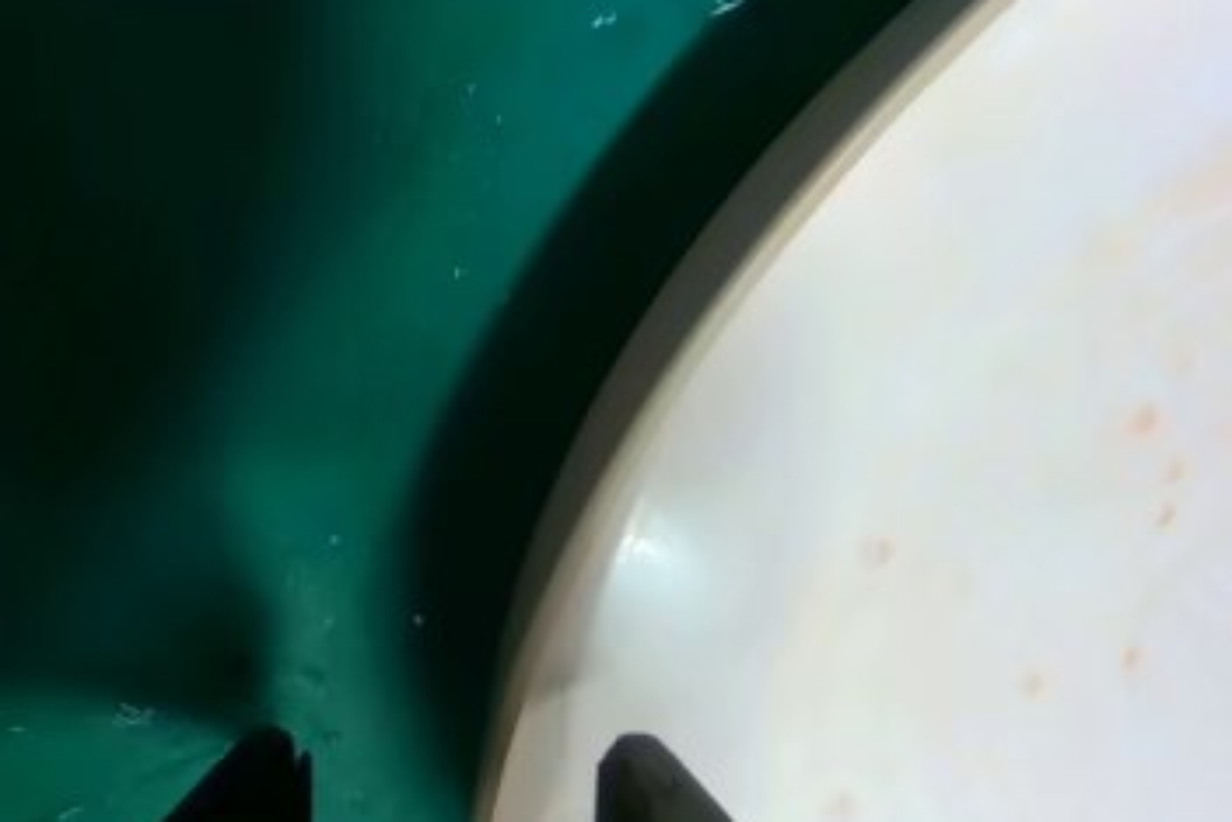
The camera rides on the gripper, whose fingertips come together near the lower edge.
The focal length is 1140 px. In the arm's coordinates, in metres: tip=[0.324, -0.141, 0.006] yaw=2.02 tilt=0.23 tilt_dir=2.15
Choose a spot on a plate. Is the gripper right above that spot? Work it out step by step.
Plate: pixel (1079, 456)
Spot straight below the gripper: (417, 700)
Offset right in the image ~ 0.065 m
Offset up in the image ~ 0.019 m
Image right, in the arm's axes = (cos(yaw), sin(yaw)) = (cos(2.02), sin(2.02)) = (-0.434, 0.901)
Image up, in the arm's axes = (-sin(yaw), cos(yaw)) = (-0.901, -0.434)
Move = offset right * image right + offset up * image up = 0.065 * (-0.434, 0.901) + 0.019 * (-0.901, -0.434) = (-0.045, 0.050) m
Target = tip + move = (0.324, -0.141) + (-0.045, 0.050) = (0.279, -0.091) m
Length of the move = sqrt((-0.045)**2 + 0.050**2) = 0.067 m
Lined up (within 0.02 m)? 0.067 >= 0.02, so no
